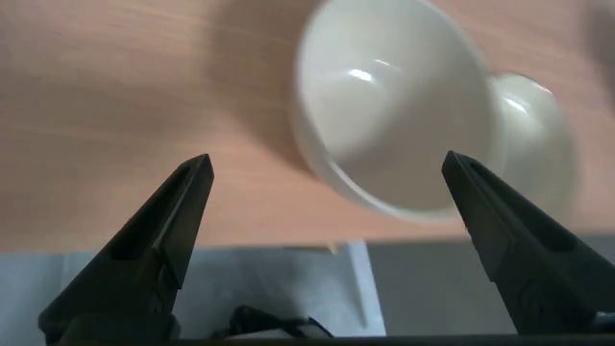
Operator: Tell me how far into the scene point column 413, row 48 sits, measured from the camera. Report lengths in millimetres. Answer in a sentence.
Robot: Point column 413, row 48 is at a depth of 211 mm.
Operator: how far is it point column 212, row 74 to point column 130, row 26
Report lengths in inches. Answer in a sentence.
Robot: The distance from point column 212, row 74 to point column 130, row 26 is 2.0 in.
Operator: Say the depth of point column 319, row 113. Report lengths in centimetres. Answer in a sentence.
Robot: The estimated depth of point column 319, row 113 from the camera is 21.7 cm.
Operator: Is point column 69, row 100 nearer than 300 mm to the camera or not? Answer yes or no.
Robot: Yes.
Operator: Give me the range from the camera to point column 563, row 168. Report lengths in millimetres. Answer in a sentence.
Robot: The distance between the lens and point column 563, row 168 is 342 mm.
